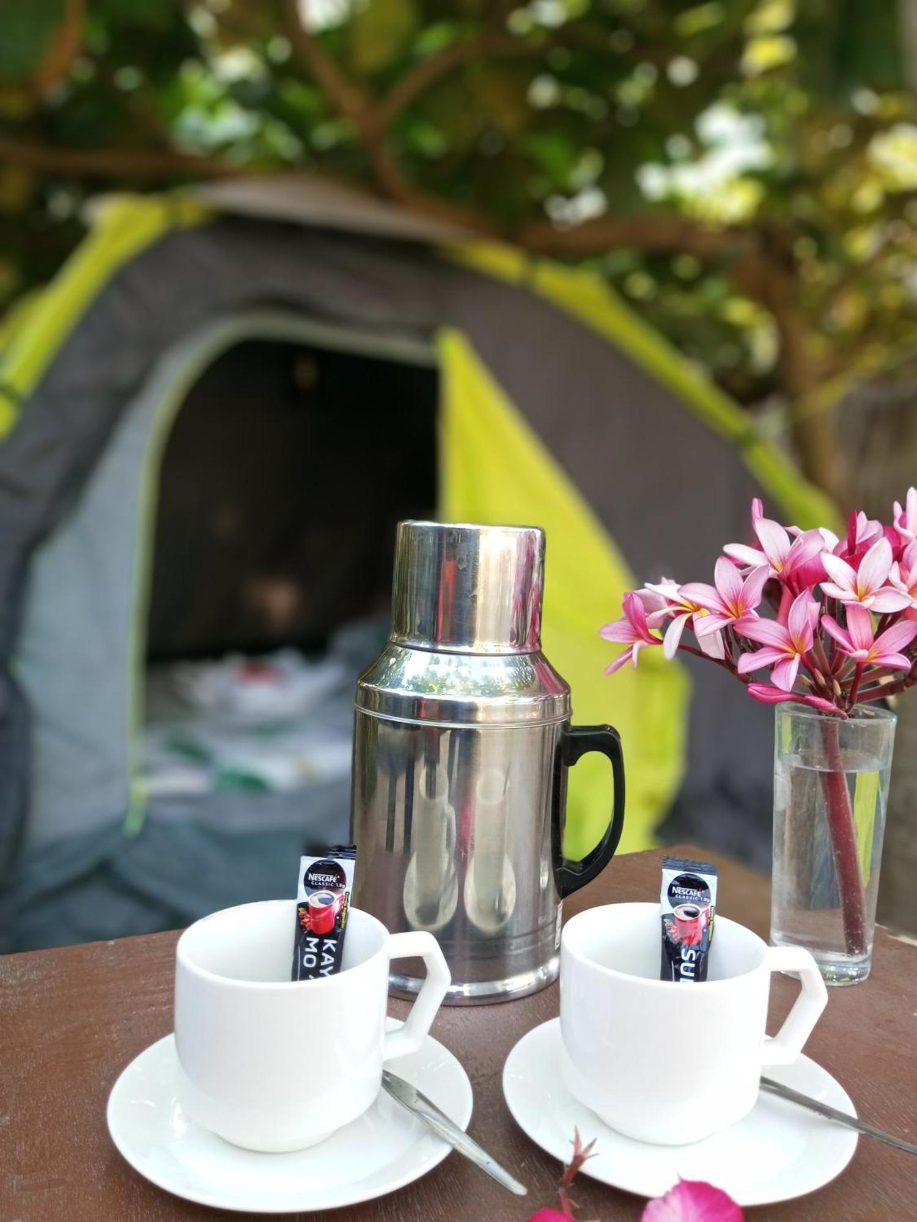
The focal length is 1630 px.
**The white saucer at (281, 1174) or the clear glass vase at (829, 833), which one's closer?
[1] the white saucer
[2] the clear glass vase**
[1] the white saucer

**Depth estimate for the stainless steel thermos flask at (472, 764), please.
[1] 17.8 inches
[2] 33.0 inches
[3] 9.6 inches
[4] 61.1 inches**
[2] 33.0 inches

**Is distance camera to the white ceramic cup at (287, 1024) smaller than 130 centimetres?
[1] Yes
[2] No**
[1] Yes

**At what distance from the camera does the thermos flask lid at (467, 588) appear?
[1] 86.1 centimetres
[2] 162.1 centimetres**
[1] 86.1 centimetres

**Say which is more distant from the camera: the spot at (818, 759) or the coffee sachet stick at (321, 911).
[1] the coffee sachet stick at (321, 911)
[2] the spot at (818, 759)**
[2] the spot at (818, 759)

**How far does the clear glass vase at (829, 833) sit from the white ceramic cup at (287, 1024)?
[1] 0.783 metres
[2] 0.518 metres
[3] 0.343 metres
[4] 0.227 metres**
[3] 0.343 metres

